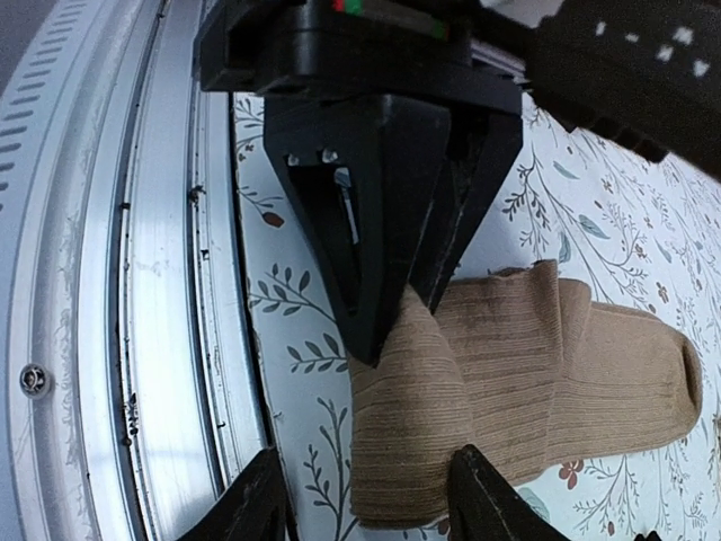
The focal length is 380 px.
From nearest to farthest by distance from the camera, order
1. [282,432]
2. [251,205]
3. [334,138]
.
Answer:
[334,138], [282,432], [251,205]

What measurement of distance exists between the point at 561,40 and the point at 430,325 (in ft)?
0.264

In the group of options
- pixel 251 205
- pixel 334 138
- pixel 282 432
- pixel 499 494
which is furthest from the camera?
pixel 251 205

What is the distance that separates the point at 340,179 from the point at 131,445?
110 mm

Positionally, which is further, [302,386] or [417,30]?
[302,386]

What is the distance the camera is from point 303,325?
13.2 cm

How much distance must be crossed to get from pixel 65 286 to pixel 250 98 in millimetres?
121

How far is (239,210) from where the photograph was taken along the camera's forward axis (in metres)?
0.145

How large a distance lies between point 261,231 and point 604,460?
0.626 feet

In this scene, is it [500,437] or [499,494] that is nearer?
[499,494]

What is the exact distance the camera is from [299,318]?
133 millimetres

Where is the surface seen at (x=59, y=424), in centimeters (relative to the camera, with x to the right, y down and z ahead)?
(-9.5, 4.9, 8.8)

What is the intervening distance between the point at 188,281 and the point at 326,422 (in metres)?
0.068

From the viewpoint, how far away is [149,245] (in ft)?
0.411

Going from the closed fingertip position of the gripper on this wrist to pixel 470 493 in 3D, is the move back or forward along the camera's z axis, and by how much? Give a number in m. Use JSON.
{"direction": "back", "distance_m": 0.020}

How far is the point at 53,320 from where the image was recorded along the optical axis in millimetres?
100

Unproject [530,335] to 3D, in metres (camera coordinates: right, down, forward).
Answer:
(0.067, 0.027, 0.143)

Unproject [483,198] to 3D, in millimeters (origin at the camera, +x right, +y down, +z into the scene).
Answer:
(33, -19, 101)

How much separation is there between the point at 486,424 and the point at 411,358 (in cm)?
5.0

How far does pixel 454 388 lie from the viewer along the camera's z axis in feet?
0.326

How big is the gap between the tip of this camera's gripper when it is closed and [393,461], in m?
0.007

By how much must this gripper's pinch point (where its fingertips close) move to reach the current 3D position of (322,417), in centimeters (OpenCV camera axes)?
(-1.4, -0.3, 2.7)

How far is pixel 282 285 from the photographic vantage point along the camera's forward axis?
0.448 ft

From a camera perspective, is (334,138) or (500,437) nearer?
(334,138)

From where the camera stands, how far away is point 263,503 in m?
0.074

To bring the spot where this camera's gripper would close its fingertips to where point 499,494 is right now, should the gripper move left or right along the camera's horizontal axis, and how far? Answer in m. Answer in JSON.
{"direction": "right", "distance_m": 0.026}

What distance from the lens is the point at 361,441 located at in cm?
9.9
